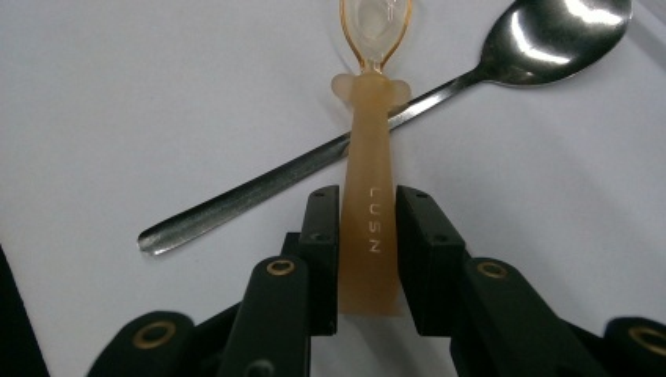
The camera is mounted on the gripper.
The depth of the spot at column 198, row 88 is 12.7 centimeters.
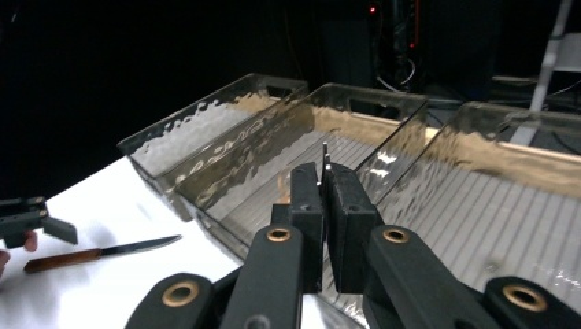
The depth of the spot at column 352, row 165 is 39.2 centimeters.
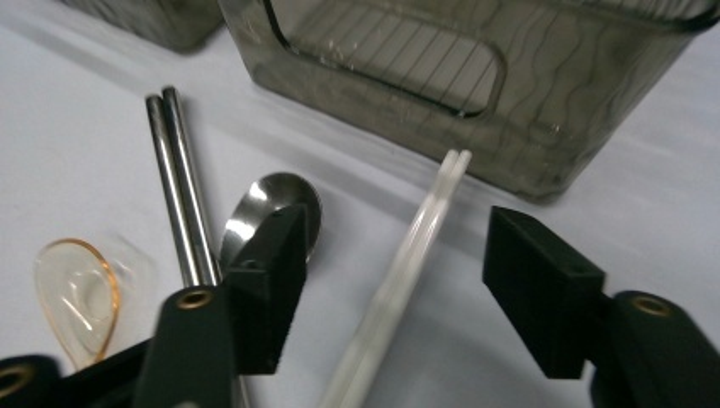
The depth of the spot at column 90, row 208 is 15.5 centimeters.
